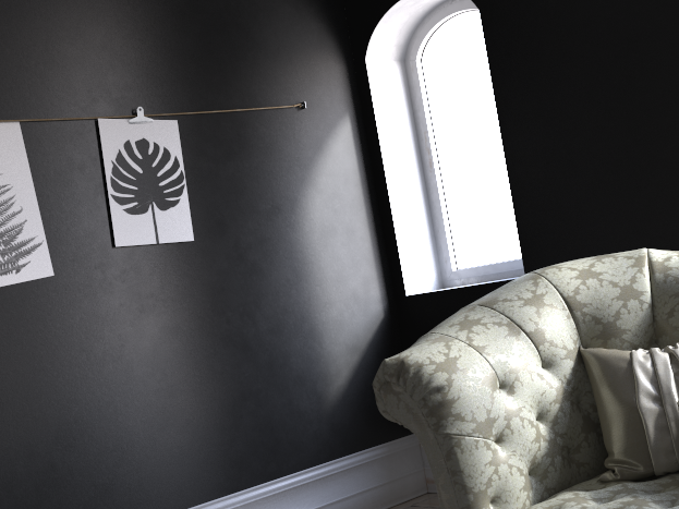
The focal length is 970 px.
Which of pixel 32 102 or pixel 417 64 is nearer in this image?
pixel 32 102

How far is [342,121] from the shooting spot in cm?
526

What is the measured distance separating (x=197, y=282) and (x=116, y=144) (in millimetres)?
724

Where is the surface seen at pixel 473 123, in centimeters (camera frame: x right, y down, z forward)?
(72, -70, 522)

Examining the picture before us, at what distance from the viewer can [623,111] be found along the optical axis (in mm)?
4146

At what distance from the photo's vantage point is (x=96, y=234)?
13.9 feet

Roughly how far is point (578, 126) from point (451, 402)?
192cm

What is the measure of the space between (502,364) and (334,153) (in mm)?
2389

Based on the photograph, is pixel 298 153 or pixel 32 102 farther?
pixel 298 153

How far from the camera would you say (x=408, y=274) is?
5290 mm

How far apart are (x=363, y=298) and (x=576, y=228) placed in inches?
50.6

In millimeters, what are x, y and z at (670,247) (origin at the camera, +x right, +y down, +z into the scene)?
(1401, -28, 4041)

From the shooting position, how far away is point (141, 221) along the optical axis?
4358mm

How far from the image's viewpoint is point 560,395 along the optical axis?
3117 mm

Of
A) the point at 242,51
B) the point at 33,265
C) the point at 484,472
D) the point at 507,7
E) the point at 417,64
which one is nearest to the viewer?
the point at 484,472

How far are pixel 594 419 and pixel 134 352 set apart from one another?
2.06 metres

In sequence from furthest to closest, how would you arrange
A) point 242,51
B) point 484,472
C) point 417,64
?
point 417,64, point 242,51, point 484,472

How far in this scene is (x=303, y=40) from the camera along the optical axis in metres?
5.16

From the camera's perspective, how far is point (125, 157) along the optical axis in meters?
4.35

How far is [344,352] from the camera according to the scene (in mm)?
5040

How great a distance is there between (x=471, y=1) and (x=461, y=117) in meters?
0.60

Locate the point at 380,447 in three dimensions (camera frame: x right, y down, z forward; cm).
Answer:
(22, 103, 510)

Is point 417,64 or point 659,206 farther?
point 417,64
